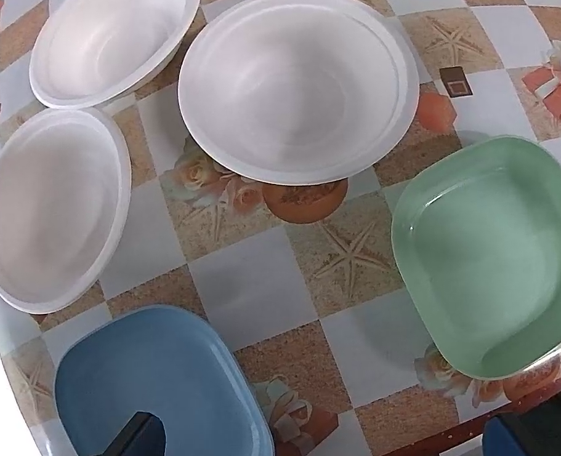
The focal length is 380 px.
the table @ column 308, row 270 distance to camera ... 23.3 centimetres.
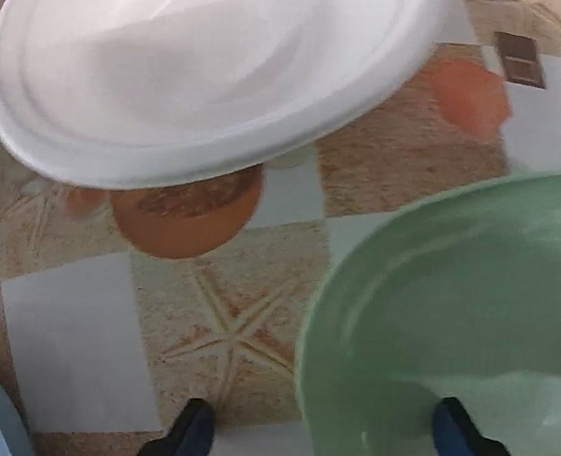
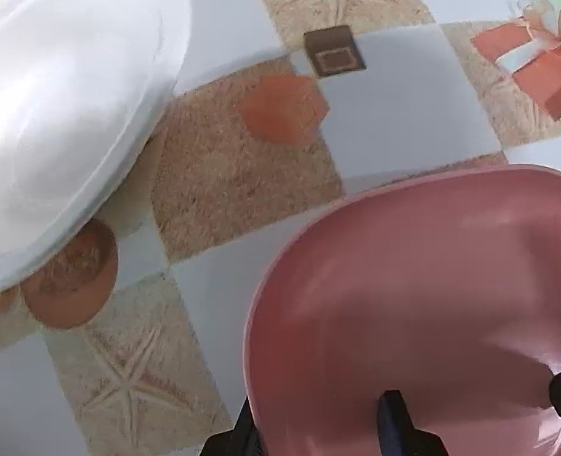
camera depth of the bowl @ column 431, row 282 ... 11.6 centimetres.
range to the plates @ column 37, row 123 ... 15.2 centimetres.
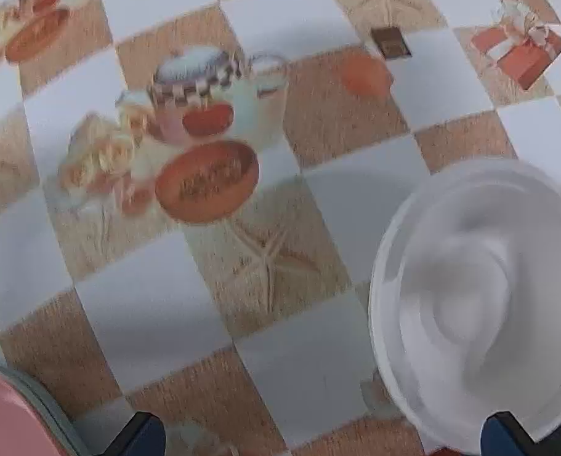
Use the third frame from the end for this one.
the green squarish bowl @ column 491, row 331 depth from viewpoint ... 9.9 centimetres.
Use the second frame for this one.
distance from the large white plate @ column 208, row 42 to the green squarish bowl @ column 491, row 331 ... 12.4 centimetres.
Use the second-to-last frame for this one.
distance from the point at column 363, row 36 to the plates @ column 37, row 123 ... 15.2 centimetres.
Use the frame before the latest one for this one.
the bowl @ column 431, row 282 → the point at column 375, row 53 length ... 9.9 centimetres.
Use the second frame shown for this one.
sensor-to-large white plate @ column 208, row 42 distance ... 10.6 centimetres.
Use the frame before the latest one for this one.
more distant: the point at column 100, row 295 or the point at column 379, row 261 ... The point at column 100, row 295.
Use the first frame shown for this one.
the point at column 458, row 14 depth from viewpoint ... 24.5 centimetres.
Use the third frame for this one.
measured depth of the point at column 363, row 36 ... 14.9 centimetres.
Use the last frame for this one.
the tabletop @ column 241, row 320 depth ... 17.1 centimetres.
